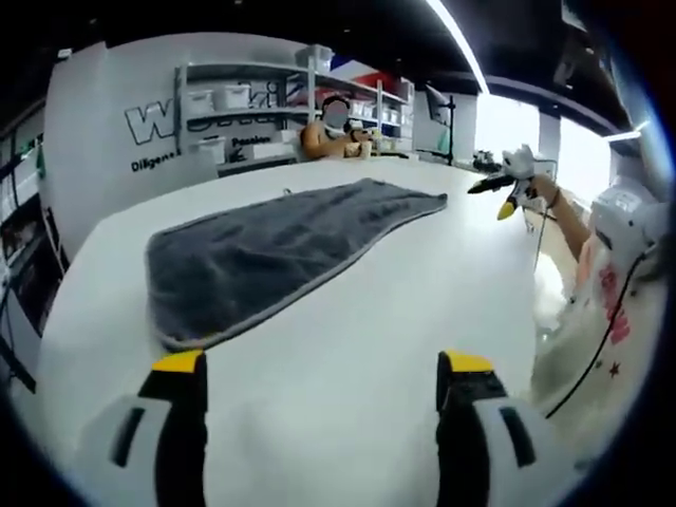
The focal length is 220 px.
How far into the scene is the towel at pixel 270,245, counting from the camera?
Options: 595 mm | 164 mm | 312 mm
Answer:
312 mm
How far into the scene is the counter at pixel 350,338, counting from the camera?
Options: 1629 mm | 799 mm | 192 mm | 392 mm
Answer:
192 mm
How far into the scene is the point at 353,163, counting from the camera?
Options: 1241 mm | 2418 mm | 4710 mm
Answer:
1241 mm
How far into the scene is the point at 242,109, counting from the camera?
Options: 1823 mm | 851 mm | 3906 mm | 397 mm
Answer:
1823 mm
